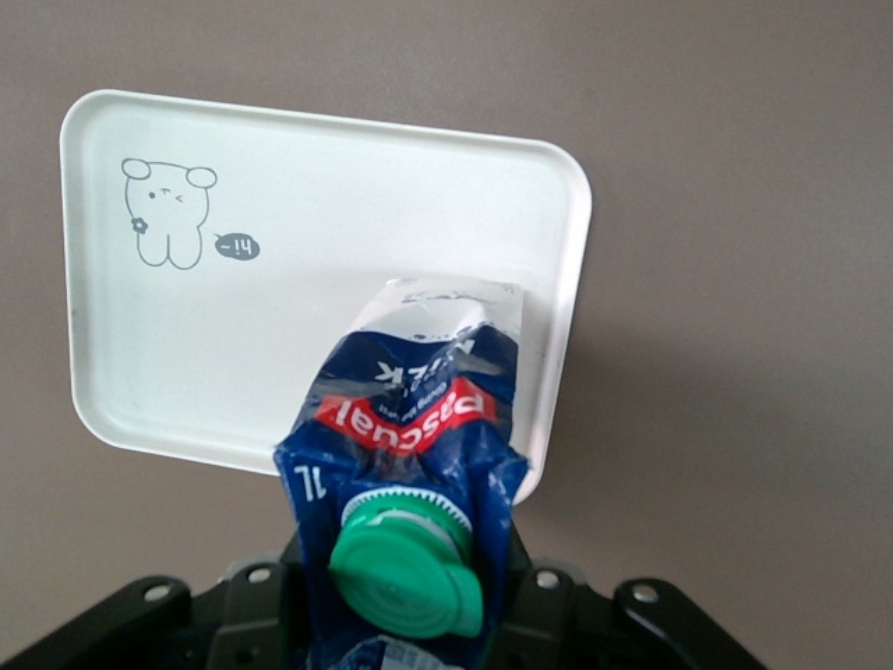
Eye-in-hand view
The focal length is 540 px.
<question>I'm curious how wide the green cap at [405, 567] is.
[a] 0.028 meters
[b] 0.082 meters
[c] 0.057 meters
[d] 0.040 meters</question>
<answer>[a] 0.028 meters</answer>
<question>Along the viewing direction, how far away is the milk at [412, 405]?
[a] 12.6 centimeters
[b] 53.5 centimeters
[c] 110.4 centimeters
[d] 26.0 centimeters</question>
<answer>[a] 12.6 centimeters</answer>
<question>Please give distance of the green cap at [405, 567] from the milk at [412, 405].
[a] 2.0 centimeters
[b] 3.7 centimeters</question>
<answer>[b] 3.7 centimeters</answer>
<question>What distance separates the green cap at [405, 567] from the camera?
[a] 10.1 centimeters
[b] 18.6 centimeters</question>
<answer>[a] 10.1 centimeters</answer>
